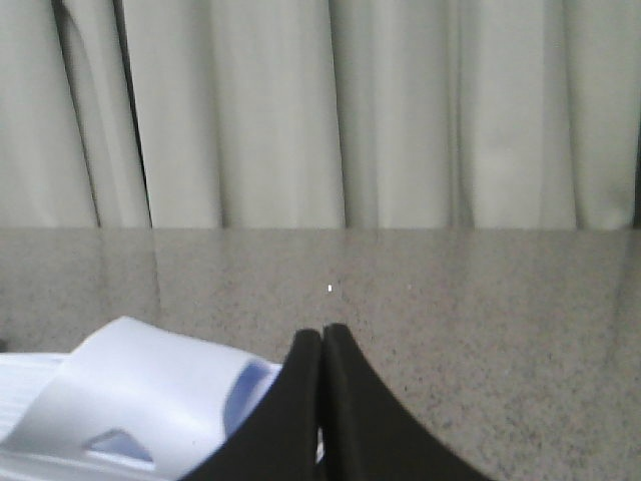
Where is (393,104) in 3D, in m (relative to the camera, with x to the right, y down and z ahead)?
(0.085, -0.155, 0.605)

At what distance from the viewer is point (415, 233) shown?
2.008ft

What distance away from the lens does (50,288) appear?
0.472m

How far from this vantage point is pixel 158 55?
23.91 inches

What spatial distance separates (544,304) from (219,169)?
436 millimetres

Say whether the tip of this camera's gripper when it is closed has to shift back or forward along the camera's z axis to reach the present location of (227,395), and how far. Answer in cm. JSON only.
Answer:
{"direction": "forward", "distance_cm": 11.7}

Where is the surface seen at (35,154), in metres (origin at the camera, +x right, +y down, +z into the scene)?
(-0.387, -0.101, 0.664)

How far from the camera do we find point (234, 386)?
0.804 ft

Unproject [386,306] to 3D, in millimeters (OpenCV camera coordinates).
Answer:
(52, 64, 415)

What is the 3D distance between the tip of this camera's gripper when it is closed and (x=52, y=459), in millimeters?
169

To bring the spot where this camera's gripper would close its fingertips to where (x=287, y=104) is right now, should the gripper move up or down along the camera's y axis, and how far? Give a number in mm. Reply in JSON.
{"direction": "up", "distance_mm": 190}

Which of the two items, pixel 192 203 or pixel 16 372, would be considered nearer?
pixel 16 372

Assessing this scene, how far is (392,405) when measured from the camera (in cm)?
7.9

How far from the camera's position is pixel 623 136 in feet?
2.008

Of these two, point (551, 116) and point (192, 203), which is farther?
point (192, 203)

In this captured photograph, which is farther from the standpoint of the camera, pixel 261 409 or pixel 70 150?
pixel 70 150

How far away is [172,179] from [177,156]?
32 mm

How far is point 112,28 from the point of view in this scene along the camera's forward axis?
2.017 ft

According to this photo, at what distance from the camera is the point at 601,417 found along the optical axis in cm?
27.1

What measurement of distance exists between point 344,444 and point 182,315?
364mm

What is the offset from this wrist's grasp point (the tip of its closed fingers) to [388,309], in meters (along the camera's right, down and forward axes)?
(0.053, 0.034, 0.293)

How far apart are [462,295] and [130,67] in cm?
49.1

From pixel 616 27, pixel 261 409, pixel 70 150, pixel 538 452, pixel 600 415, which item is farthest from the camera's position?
pixel 70 150

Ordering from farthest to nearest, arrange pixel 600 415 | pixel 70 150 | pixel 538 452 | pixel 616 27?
pixel 70 150 → pixel 616 27 → pixel 600 415 → pixel 538 452

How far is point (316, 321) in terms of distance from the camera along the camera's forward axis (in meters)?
0.391

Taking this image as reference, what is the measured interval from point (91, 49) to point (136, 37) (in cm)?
6.4

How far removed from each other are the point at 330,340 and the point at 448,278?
1.274 feet
